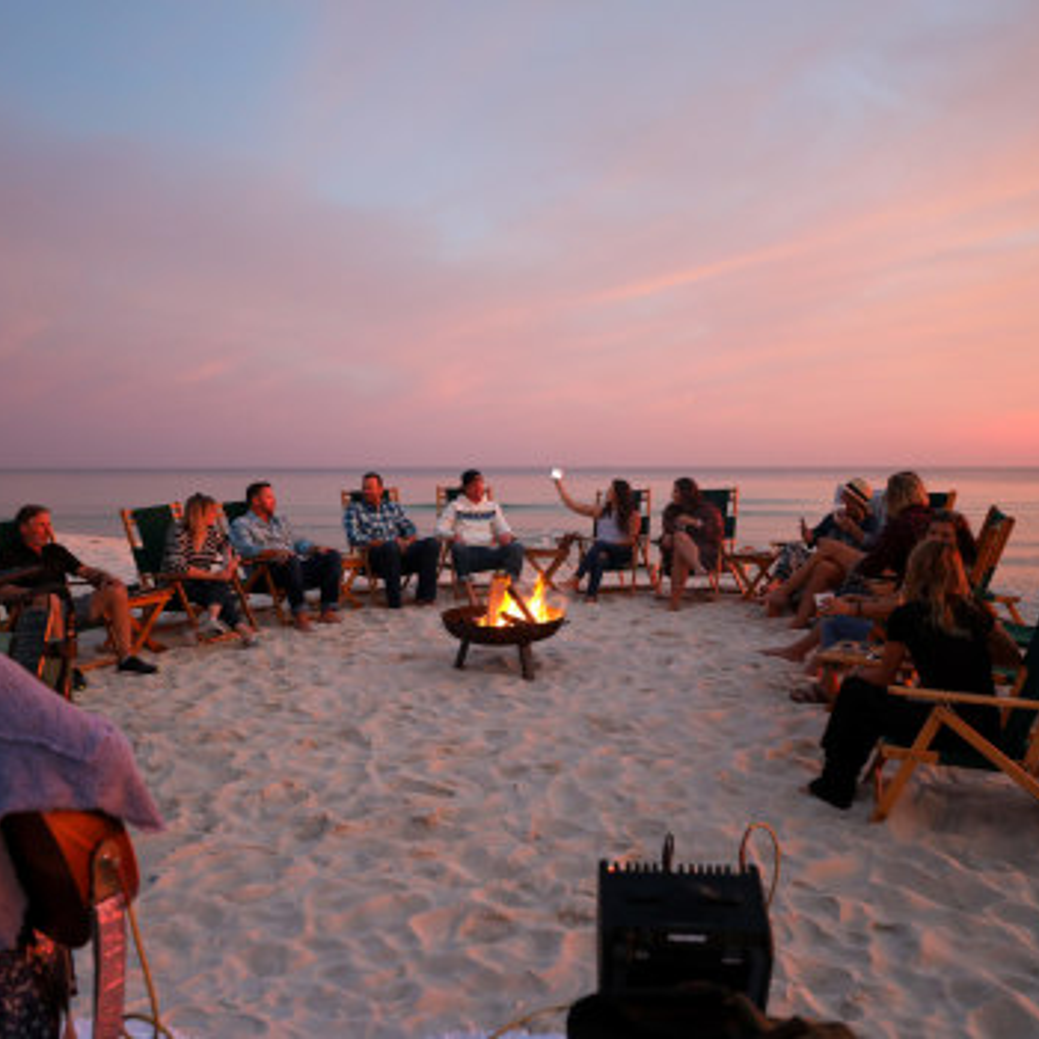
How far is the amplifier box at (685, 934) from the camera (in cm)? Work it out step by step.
Edges: (596, 934), (771, 934)
True size: about 31.6 cm
Size in pixels = 771 - 596 = 175 px
Focal length: about 720 px
Depth = focal length * true size / size in pixels = 720 * 31.6 / 175 = 130.0 cm
